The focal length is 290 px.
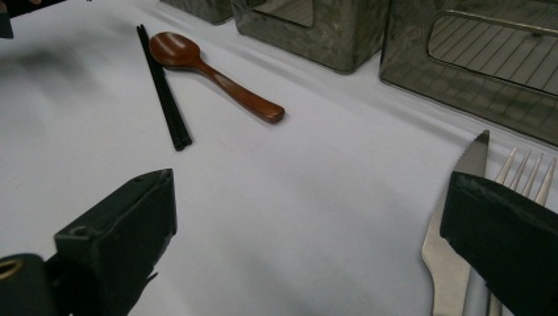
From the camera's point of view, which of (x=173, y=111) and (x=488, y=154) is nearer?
(x=488, y=154)

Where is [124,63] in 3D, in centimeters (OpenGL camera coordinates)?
(-16.2, 9.8, -29.8)

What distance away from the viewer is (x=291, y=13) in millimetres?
244

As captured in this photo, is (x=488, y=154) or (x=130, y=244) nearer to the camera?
(x=130, y=244)

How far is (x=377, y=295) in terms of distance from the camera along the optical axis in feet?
0.42

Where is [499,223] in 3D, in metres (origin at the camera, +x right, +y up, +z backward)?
(0.054, -0.016, -0.069)

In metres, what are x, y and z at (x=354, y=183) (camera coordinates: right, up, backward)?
(0.044, -0.015, -0.167)

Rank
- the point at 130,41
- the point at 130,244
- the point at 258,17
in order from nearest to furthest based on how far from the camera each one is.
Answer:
the point at 130,244
the point at 258,17
the point at 130,41

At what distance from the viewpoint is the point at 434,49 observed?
0.628 ft

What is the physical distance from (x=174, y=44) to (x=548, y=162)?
0.29 m

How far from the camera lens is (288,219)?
0.16 metres

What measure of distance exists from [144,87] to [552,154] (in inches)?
12.02

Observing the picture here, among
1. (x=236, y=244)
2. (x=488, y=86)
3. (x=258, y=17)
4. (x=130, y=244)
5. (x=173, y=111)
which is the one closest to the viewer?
(x=130, y=244)

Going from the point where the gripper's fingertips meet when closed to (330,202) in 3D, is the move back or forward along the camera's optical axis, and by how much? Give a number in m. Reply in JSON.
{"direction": "forward", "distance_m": 0.049}

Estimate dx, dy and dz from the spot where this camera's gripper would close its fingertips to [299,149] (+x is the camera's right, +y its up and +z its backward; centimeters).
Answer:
(0.5, 1.2, -7.8)

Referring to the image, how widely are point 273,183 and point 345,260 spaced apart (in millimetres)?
61

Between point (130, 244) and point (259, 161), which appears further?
point (259, 161)

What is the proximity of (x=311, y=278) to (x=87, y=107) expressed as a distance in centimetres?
24.4

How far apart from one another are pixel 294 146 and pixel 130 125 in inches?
5.35

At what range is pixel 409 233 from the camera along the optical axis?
0.14m

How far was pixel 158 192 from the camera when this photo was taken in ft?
0.25

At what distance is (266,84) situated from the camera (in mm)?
241

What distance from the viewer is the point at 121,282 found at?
0.199 feet

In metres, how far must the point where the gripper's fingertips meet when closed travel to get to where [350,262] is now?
0.06

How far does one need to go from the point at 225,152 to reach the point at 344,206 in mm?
87

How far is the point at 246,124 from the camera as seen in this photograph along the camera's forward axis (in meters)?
0.21

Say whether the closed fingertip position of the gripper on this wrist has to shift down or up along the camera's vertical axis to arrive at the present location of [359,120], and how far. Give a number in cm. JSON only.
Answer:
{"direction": "up", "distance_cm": 3.3}
